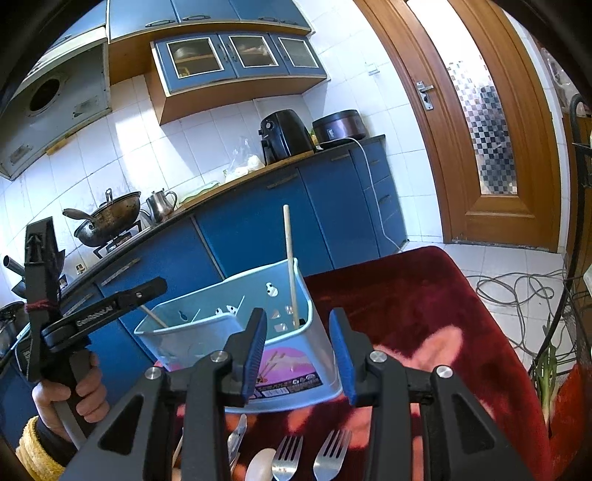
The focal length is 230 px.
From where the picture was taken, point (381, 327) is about 264 mm away.
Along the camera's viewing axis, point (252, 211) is 775 mm out.
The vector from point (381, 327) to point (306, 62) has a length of 1587 mm.
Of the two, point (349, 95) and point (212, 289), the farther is point (349, 95).
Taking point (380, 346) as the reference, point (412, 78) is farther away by 625 mm.
